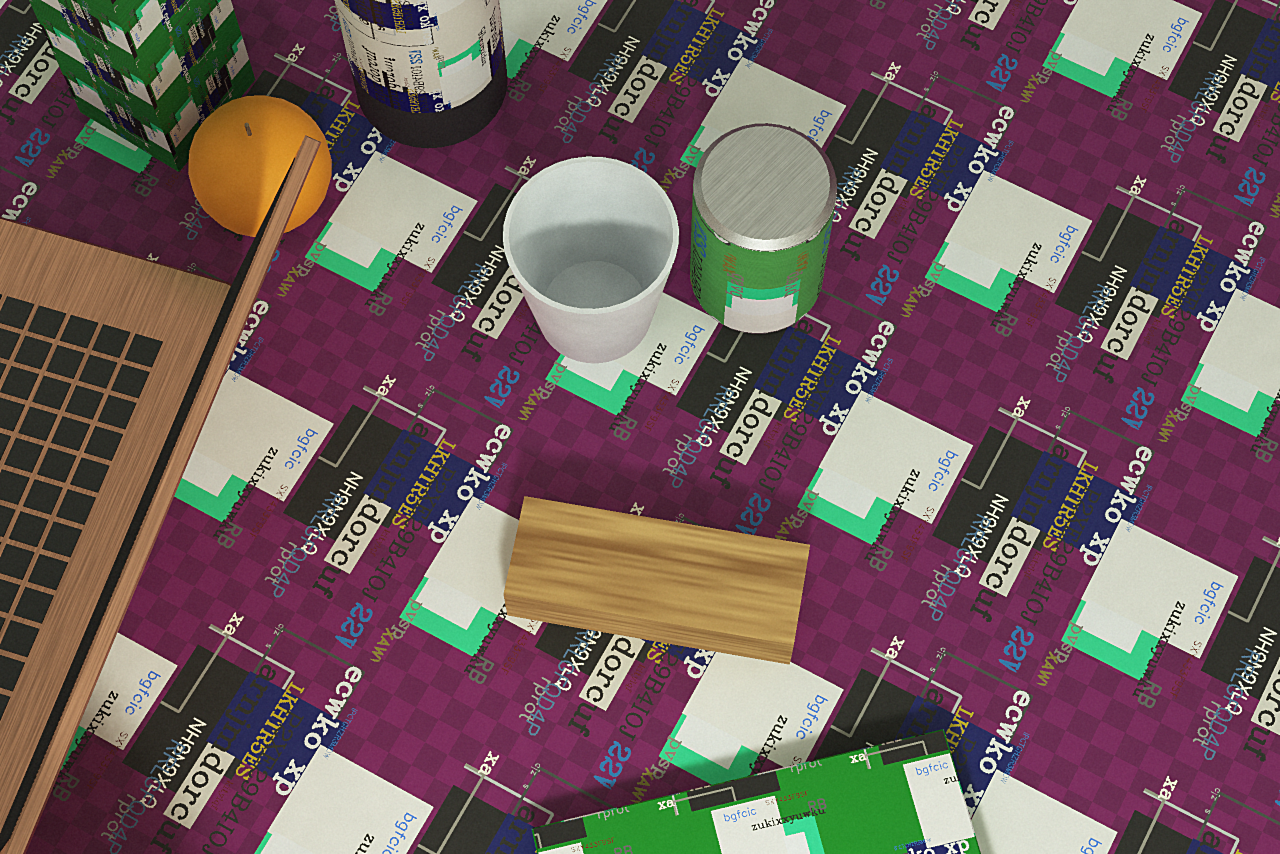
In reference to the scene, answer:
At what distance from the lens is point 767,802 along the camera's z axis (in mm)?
1135

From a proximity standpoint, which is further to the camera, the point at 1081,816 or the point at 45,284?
the point at 45,284

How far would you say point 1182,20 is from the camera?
1.332 metres

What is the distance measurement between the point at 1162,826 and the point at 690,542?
279 millimetres

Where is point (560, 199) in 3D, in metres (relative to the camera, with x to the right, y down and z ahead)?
(-0.042, -0.121, 1.214)

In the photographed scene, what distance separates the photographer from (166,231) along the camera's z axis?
50.48 inches

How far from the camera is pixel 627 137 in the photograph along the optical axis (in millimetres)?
1304

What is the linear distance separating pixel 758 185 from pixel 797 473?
0.162m

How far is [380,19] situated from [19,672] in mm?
385

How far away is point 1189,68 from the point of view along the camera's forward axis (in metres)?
1.320

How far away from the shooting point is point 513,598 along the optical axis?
1.167m

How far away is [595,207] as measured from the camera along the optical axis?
122.7 centimetres

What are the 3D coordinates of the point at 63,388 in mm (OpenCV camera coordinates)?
(-312, -21, 1232)

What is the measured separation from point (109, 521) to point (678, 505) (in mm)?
302

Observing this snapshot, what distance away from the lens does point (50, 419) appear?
1.225m

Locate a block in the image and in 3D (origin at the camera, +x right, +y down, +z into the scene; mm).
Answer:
(656, 580), at (8, 79, 1166)

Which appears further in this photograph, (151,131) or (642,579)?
(151,131)

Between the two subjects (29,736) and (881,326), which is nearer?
(29,736)
